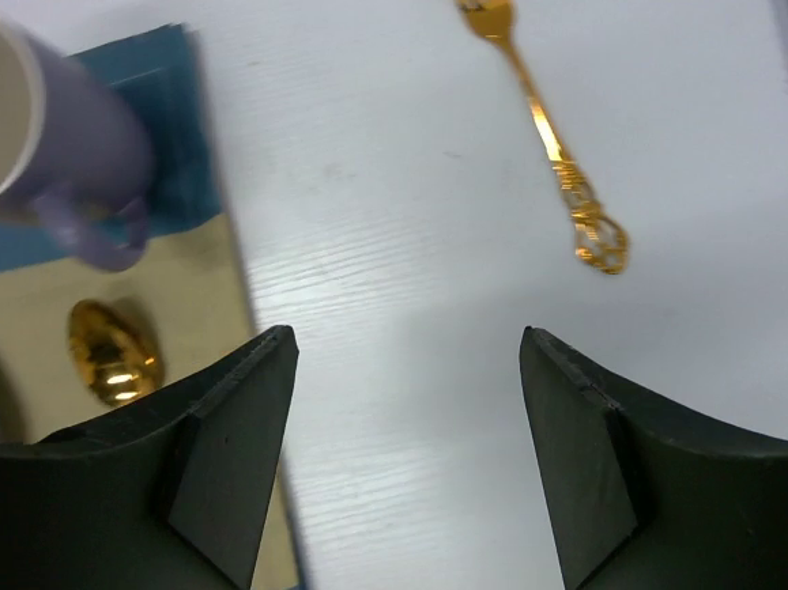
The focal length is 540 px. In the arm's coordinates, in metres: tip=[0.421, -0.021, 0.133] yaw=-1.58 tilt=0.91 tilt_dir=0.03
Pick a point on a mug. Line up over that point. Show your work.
Mug: pixel (42, 128)
Going straight down, the gripper lands at: (424, 316)
Error right in the image ~ -0.134 m
Error up in the image ~ 0.072 m
Image right, in the arm's axes = (cos(yaw), sin(yaw)) = (cos(-1.58), sin(-1.58)) = (-0.009, -1.000)
Image up, in the arm's axes = (-sin(yaw), cos(yaw)) = (1.000, -0.009)
Move = error right * image right + error up * image up = -0.134 * (-0.009, -1.000) + 0.072 * (1.000, -0.009) = (0.073, 0.133) m
Goal = tip + move = (0.421, -0.021) + (0.073, 0.133) = (0.494, 0.112) m
Length of the move = sqrt(0.073**2 + 0.133**2) = 0.152 m
Already lined up (within 0.02 m)? 0.152 >= 0.02, so no
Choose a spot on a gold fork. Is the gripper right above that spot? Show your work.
Gold fork: pixel (538, 112)
Going straight down, the gripper lands at: (424, 316)
Error right in the image ~ 0.061 m
Error up in the image ~ 0.105 m
Image right, in the arm's axes = (cos(yaw), sin(yaw)) = (cos(-1.58), sin(-1.58)) = (-0.009, -1.000)
Image up, in the arm's axes = (-sin(yaw), cos(yaw)) = (1.000, -0.009)
Move = error right * image right + error up * image up = 0.061 * (-0.009, -1.000) + 0.105 * (1.000, -0.009) = (0.104, -0.062) m
Goal = tip + move = (0.421, -0.021) + (0.104, -0.062) = (0.525, -0.083) m
Length of the move = sqrt(0.104**2 + (-0.062)**2) = 0.121 m
Lined up (within 0.02 m)? 0.121 >= 0.02, so no
